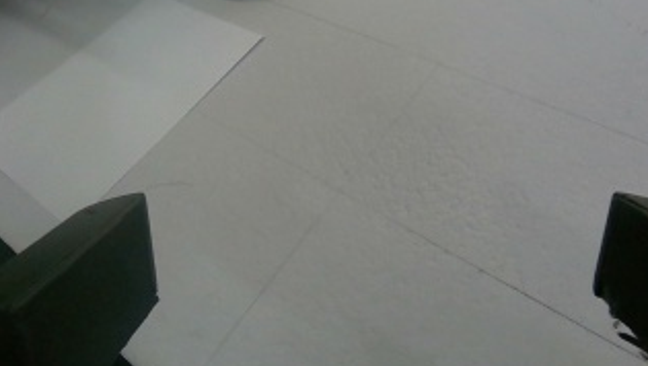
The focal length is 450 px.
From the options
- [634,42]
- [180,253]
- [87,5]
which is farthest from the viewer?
[87,5]

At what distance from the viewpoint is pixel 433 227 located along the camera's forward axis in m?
0.19

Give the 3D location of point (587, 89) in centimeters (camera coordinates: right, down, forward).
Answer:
(12.8, -4.6, 21.4)

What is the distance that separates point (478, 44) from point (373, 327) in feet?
0.53

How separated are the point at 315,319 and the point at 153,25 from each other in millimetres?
219

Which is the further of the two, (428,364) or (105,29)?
(105,29)

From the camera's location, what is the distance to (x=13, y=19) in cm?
31.4

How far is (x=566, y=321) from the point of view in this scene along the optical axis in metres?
0.16

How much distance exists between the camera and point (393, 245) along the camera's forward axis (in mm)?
187

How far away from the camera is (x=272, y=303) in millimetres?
182

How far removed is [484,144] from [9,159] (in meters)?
0.25

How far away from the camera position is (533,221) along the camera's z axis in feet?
0.60

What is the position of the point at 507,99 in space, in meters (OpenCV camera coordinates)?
(0.090, -0.041, 0.217)

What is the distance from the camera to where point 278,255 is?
192 millimetres

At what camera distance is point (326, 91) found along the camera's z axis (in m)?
0.24

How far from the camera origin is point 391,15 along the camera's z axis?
26.1cm

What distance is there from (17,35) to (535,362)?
356 millimetres

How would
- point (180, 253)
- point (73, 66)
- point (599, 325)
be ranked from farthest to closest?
point (73, 66) → point (180, 253) → point (599, 325)

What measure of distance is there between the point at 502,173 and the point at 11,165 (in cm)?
25.2

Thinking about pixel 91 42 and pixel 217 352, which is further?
pixel 91 42

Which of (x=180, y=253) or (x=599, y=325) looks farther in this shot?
(x=180, y=253)

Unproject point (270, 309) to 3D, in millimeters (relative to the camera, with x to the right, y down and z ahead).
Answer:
(-21, 51, 180)
